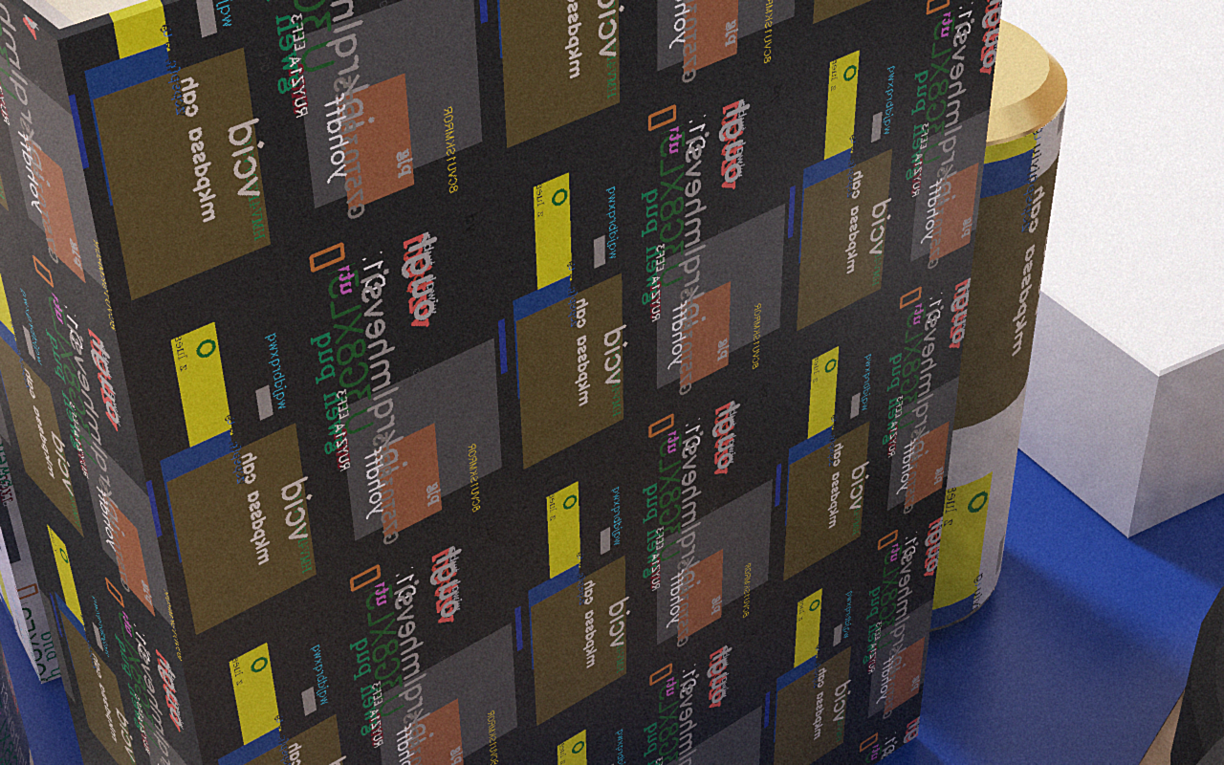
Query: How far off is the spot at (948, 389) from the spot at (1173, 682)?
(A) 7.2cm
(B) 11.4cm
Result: B
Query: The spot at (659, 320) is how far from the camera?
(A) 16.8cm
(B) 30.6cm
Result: B
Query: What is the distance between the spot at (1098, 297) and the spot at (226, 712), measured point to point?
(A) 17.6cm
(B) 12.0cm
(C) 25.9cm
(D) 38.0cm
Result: C
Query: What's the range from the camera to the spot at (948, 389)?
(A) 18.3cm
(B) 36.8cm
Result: B
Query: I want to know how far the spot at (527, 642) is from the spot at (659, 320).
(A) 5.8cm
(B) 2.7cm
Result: A
